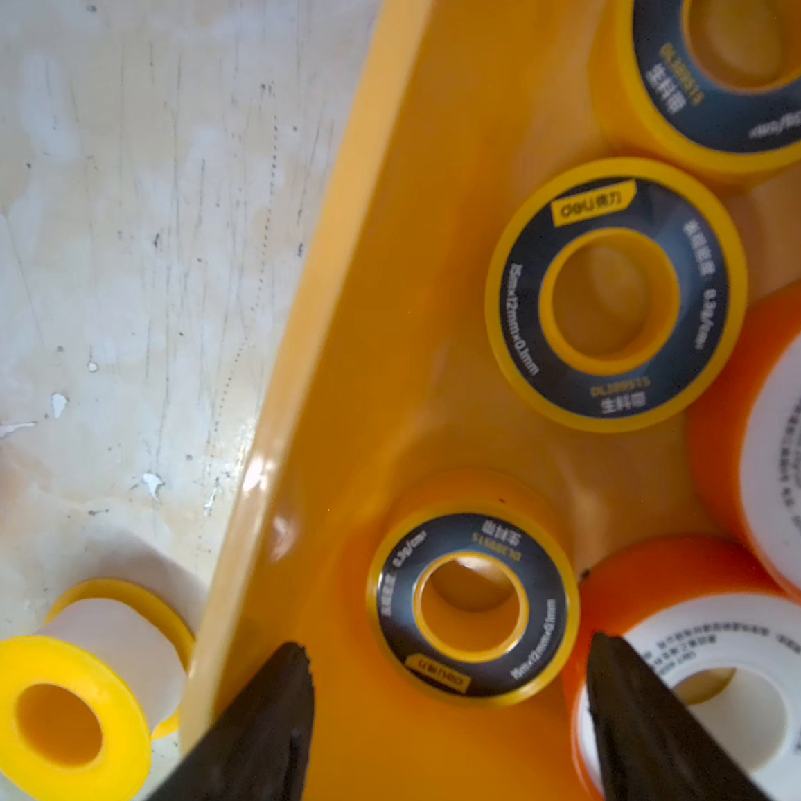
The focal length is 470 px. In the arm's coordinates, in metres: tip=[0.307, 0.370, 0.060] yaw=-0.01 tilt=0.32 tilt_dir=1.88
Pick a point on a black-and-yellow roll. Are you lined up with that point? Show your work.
Black-and-yellow roll: at (473, 584)
Going straight down, the gripper lands at: (468, 566)
Offset right in the picture ≈ 0.002 m
Offset up in the picture ≈ -0.005 m
Picture right, in the arm's axes = (cos(yaw), sin(yaw)) = (cos(-0.01), sin(-0.01)) = (1.000, -0.010)
Picture up, in the arm's axes = (-sin(yaw), cos(yaw)) = (0.010, 1.000)
Move = offset right × picture right + offset up × picture up = 0.002 × (1.000, -0.010) + (-0.005) × (0.010, 1.000) = (0.002, -0.005) m
New position = tip + move = (0.307, 0.370) + (0.002, -0.005) = (0.309, 0.365) m
Distance to move = √(0.002² + (-0.005)²) = 0.005 m
Lined up (within 0.02 m)? 0.005 < 0.02, so yes
